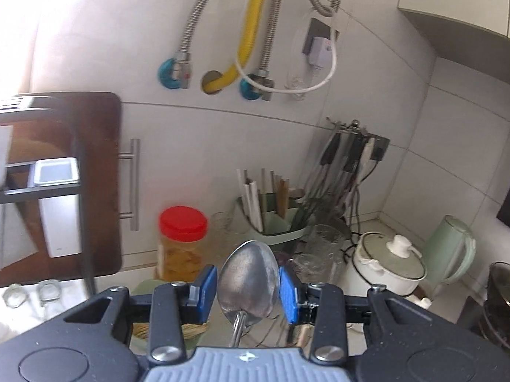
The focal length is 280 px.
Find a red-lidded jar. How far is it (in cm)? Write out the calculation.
Location: (182, 226)
Endpoints: (159, 243), (202, 244)
Size in the image = sqrt((202 - 159)^2 + (244 - 243)^2) = 43 px
Physical size: about 7.7 cm
Depth = focal length * physical size / size in the image = 280 * 7.7 / 43 = 50.1 cm
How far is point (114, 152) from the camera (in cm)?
37.4
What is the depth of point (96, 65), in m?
0.323
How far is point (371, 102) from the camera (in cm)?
72.7
